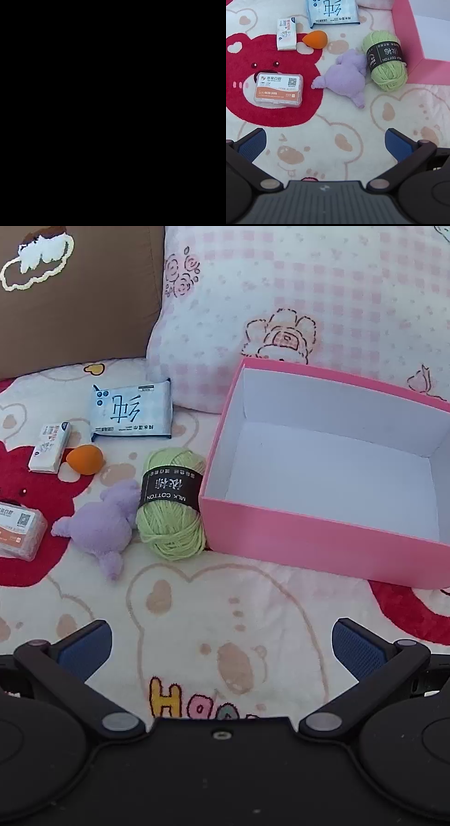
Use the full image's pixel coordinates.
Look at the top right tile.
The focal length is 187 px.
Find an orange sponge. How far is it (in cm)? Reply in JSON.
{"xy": [315, 39], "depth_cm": 37.8}
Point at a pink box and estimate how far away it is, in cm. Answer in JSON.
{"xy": [447, 75], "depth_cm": 31.3}
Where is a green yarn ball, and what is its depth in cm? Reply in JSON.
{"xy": [385, 61], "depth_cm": 31.1}
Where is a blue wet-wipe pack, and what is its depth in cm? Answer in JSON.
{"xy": [333, 9], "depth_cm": 40.1}
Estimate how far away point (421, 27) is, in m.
0.42
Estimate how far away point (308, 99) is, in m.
0.36
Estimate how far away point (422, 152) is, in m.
0.08
